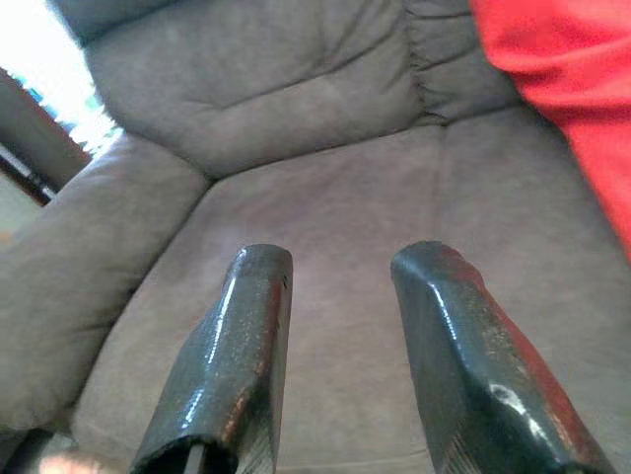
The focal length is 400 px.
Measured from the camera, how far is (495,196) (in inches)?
18.19

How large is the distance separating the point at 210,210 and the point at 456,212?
46.6cm

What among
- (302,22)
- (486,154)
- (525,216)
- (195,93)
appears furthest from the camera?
(195,93)

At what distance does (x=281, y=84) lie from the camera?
0.699 m

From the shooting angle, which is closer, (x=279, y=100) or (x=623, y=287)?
(x=623, y=287)

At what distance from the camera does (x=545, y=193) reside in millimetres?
425

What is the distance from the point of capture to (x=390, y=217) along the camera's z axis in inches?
20.35

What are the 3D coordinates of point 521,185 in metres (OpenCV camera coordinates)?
(0.235, -0.057, 0.452)

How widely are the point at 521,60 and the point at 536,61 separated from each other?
0.025 metres

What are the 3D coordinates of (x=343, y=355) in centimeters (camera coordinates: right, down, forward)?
(2.9, 12.5, 41.6)

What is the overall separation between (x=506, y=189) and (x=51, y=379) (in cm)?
64.3

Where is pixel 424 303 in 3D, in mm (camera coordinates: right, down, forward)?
(21, 13, 78)

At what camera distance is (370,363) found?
15.83 inches

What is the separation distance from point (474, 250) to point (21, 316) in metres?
0.615

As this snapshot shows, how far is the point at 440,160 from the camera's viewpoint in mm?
580

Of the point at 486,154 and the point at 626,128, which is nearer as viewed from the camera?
the point at 626,128

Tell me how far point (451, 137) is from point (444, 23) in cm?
16.5

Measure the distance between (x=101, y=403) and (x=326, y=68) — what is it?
0.611 metres

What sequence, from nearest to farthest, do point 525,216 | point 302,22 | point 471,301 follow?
point 471,301
point 525,216
point 302,22

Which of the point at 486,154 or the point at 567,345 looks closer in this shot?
the point at 567,345

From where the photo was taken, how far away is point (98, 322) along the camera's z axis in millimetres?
615

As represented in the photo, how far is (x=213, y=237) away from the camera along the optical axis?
0.662 m

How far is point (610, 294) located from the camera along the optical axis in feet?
1.072
